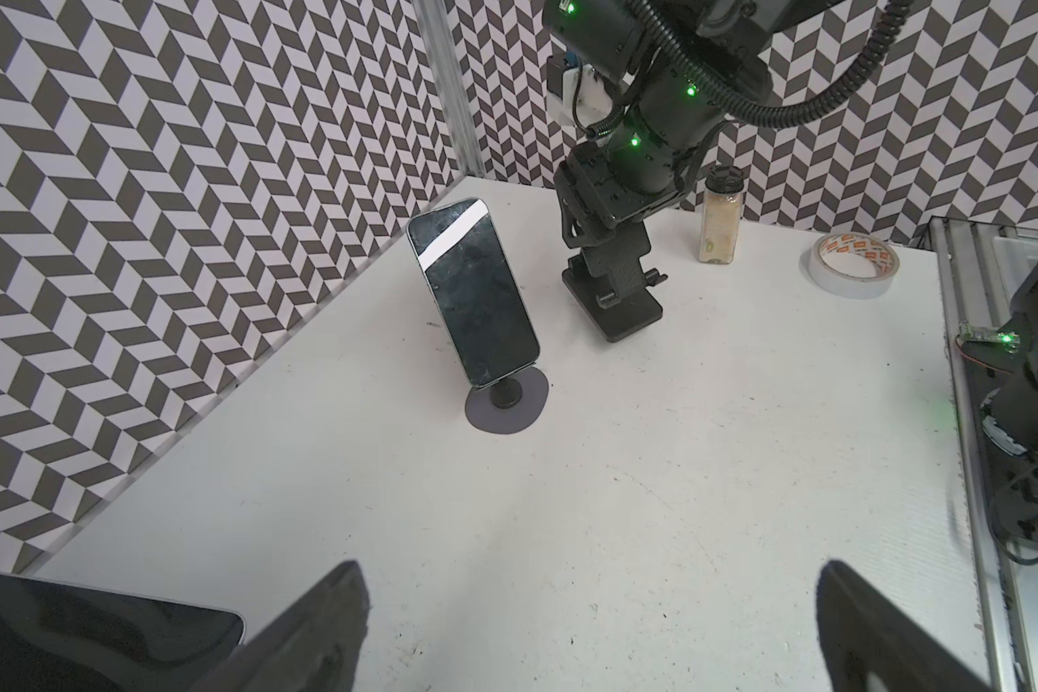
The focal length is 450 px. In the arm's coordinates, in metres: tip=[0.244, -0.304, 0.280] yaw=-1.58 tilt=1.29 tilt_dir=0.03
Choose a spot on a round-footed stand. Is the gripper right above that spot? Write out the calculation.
Round-footed stand: at (503, 408)
Going straight down, the gripper lands: below the picture
Offset right in the picture ≈ -0.106 m
Offset up in the picture ≈ 0.244 m
Picture right, in the arm's axes = (cos(yaw), sin(yaw)) = (cos(-1.58), sin(-1.58)) = (-0.009, -1.000)
Picture up, in the arm's axes = (-sin(yaw), cos(yaw)) = (1.000, -0.009)
Move = offset right × picture right + offset up × picture up = -0.106 × (-0.009, -1.000) + 0.244 × (1.000, -0.009) = (0.245, 0.104) m
New position = tip + move = (0.244, -0.304) + (0.245, 0.104) = (0.489, -0.200) m
Distance to move = √(0.245² + 0.104²) = 0.266 m
Lined up (within 0.02 m)? 0.266 ≥ 0.02, so no
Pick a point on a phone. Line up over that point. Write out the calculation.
Phone: at (453, 232)
Going straight down, the gripper lands: below the picture
Offset right in the picture ≈ -0.119 m
Offset up in the picture ≈ 0.302 m
Picture right, in the arm's axes = (cos(yaw), sin(yaw)) = (cos(-1.58), sin(-1.58)) = (-0.009, -1.000)
Picture up, in the arm's axes = (-sin(yaw), cos(yaw)) = (1.000, -0.009)
Move = offset right × picture right + offset up × picture up = -0.119 × (-0.009, -1.000) + 0.302 × (1.000, -0.009) = (0.303, 0.116) m
New position = tip + move = (0.244, -0.304) + (0.303, 0.116) = (0.547, -0.188) m
Distance to move = √(0.303² + 0.116²) = 0.324 m
Lined up before moving (within 0.02 m)? 0.324 ≥ 0.02, so no
